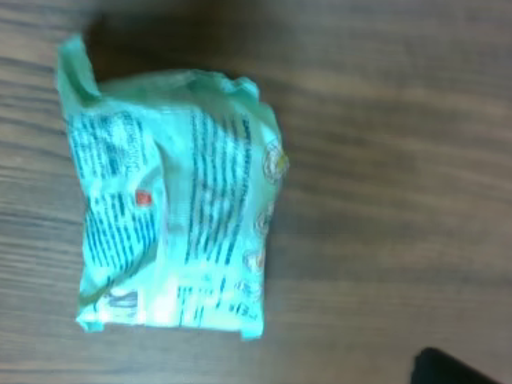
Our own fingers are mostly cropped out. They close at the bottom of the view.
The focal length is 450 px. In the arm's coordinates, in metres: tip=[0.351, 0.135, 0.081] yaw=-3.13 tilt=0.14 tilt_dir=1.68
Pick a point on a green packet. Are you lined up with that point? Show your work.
Green packet: pixel (179, 158)
Where the gripper would land: (206, 231)
Offset right in the image ≈ -0.008 m
Offset up in the image ≈ 0.023 m
Image right, in the arm's axes = (cos(yaw), sin(yaw)) = (cos(-3.13), sin(-3.13)) = (-1.000, -0.012)
Image up, in the arm's axes = (-sin(yaw), cos(yaw)) = (0.012, -1.000)
Move = offset right × image right + offset up × image up = -0.008 × (-1.000, -0.012) + 0.023 × (0.012, -1.000) = (0.008, -0.023) m
Goal = tip + move = (0.351, 0.135) + (0.008, -0.023) = (0.359, 0.112) m
Distance to move = √(0.008² + (-0.023)²) = 0.024 m
Lined up (within 0.02 m)? 0.024 ≥ 0.02, so no
